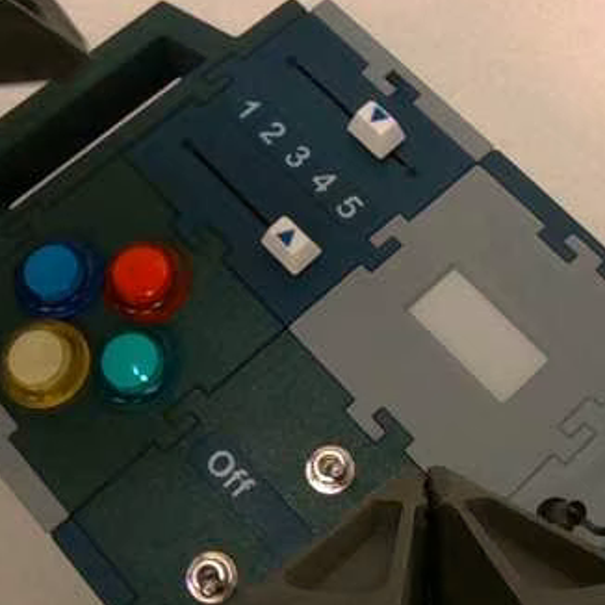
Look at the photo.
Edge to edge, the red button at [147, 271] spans 2.7 centimetres.
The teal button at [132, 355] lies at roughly 27.4 centimetres from the camera.
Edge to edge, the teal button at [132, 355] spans 2.2 centimetres.
